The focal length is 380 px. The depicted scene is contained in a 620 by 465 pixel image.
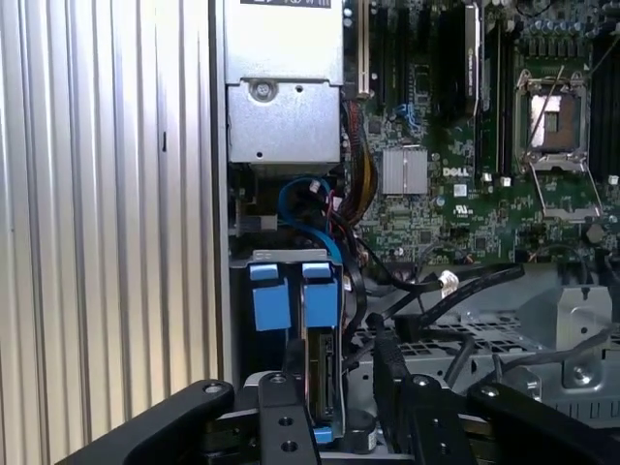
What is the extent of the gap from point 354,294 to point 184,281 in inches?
7.18

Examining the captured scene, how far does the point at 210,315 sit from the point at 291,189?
16.8 centimetres

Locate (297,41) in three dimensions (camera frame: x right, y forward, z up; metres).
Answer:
(-0.007, 0.210, 0.108)

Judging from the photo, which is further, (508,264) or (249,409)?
(508,264)

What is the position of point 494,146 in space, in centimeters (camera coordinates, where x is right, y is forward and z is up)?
(16.7, 34.6, 8.2)

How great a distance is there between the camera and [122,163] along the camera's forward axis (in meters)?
0.36

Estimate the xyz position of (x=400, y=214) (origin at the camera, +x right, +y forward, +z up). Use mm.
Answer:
(87, 371, 21)

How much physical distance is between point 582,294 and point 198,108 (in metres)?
0.38

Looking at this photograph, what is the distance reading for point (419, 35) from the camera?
35.8 centimetres

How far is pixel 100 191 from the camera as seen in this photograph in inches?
14.22

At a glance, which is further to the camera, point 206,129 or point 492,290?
point 492,290

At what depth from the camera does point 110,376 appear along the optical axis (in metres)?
0.37

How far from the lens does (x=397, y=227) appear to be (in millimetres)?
372

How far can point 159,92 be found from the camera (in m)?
0.36

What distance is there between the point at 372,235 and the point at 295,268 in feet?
0.50

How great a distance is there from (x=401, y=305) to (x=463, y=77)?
203 millimetres

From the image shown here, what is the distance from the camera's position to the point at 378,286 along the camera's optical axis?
0.37 metres

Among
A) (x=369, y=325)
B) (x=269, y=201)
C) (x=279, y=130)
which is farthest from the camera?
(x=369, y=325)

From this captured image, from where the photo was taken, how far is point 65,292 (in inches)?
14.33

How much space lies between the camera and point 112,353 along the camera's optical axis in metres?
0.37

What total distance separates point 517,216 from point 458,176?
0.08 meters

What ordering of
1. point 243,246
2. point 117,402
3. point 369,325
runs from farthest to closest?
point 117,402 > point 369,325 > point 243,246

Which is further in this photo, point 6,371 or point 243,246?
point 6,371
